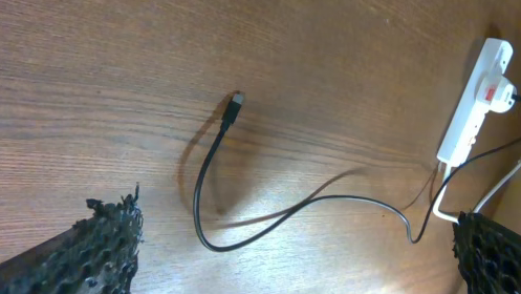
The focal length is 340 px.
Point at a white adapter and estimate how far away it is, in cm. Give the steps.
Location: (489, 91)
Opposite edges: (459, 165), (510, 46)
Apparent span = √((510 - 459)² + (165 - 46)²) = 129 px
Physical span ≈ 20.1 cm
Distance from the camera = focal length × physical span / apparent span = 340 × 20.1 / 129 = 53.0 cm
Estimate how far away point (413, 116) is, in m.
0.465
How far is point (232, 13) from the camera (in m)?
0.263
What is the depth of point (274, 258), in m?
0.386
